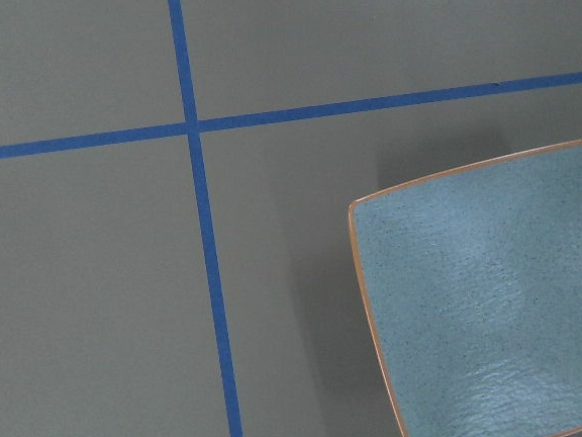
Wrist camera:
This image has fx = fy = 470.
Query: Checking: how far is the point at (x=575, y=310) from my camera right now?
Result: 35.9 cm
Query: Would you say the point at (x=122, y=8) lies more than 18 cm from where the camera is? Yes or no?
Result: Yes
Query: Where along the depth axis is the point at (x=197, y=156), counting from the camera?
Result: 39.6 cm
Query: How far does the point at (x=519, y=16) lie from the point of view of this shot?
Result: 41.7 cm
